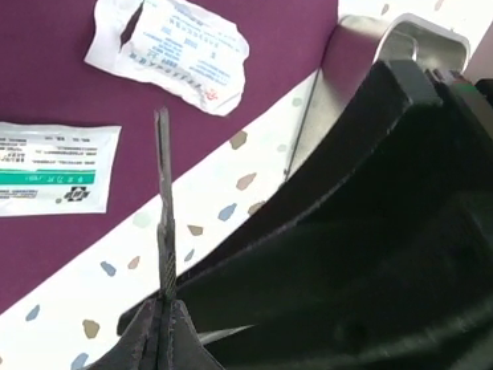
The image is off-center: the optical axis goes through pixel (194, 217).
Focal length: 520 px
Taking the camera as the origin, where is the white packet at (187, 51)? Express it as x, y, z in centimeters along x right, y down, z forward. (-0.4, -9.0, 27.8)
